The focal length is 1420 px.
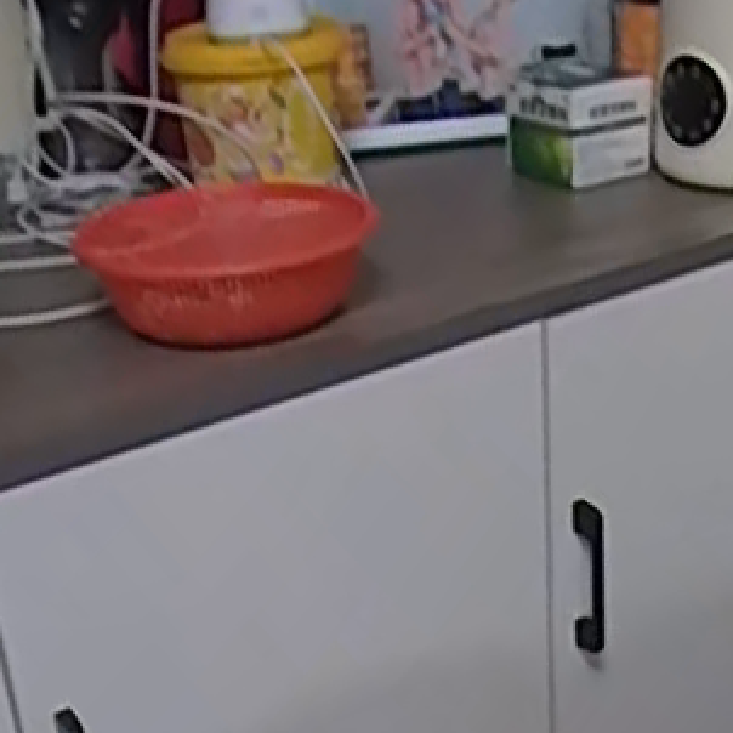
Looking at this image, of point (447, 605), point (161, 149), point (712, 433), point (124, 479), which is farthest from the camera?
point (161, 149)

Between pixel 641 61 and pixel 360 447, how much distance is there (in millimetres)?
465

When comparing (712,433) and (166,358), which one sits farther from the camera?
(712,433)

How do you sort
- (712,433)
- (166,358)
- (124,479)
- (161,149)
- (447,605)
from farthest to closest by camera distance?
(161,149), (712,433), (447,605), (166,358), (124,479)

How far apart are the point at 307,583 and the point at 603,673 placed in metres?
0.289

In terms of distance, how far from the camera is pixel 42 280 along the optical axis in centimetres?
97.6

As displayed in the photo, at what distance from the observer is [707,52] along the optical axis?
1.045m

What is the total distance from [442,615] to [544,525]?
0.093 meters

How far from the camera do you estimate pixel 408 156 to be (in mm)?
1211

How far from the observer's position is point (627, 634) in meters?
1.055

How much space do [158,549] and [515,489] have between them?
26.2cm

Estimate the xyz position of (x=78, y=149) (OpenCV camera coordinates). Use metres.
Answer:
(-0.245, -0.184, 1.248)

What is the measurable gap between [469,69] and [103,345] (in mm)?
545

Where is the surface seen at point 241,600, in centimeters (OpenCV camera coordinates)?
(-7.4, 13.9, 84.0)

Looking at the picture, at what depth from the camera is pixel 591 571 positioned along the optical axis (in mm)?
990

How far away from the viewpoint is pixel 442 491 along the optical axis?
90.9 cm

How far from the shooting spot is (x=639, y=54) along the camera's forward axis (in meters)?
1.149

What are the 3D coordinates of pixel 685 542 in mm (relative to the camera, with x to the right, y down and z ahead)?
(243, 133, 1068)

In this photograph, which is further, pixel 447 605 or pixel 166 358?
pixel 447 605

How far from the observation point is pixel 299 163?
1085 mm

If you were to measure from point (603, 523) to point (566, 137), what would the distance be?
0.318 meters

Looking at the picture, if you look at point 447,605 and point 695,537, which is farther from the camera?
point 695,537

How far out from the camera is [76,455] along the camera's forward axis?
2.493ft
